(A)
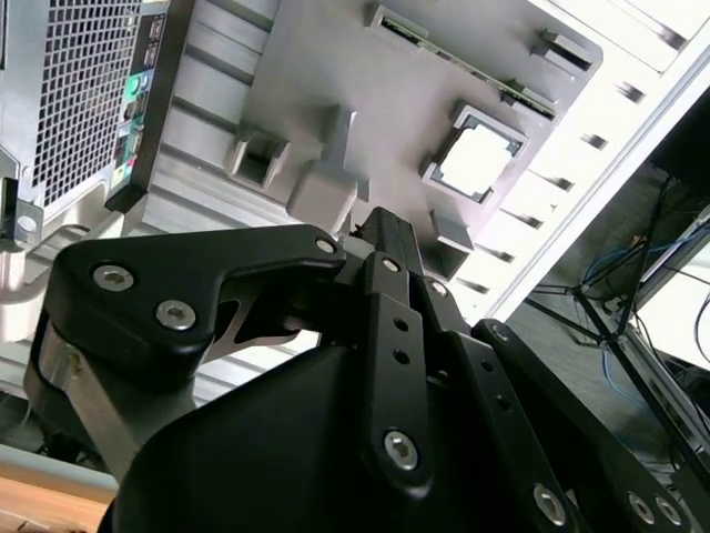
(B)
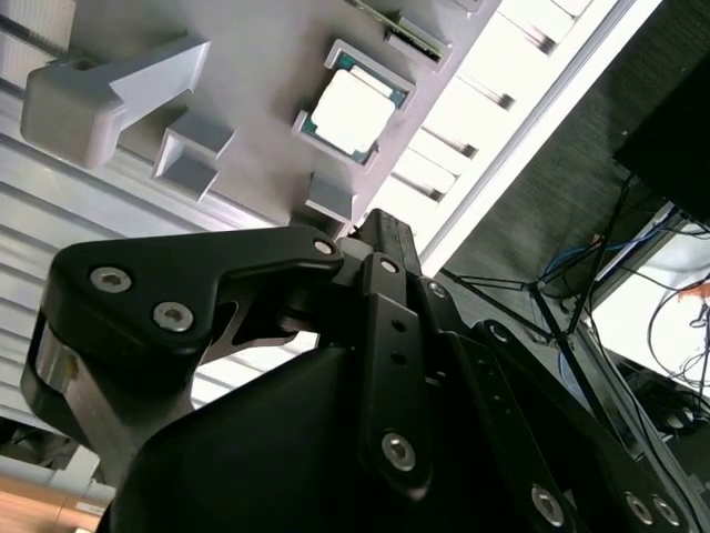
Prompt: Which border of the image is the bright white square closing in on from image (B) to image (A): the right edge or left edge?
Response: right edge

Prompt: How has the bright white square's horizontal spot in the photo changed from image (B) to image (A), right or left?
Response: right

